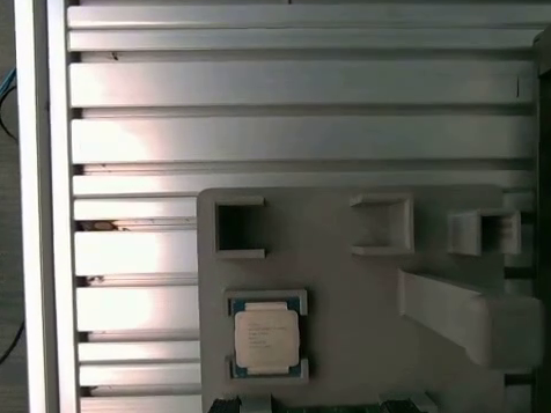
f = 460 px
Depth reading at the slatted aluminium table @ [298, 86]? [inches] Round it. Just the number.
13

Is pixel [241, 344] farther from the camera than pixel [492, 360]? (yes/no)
yes

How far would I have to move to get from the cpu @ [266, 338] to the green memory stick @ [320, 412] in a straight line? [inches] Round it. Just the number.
3

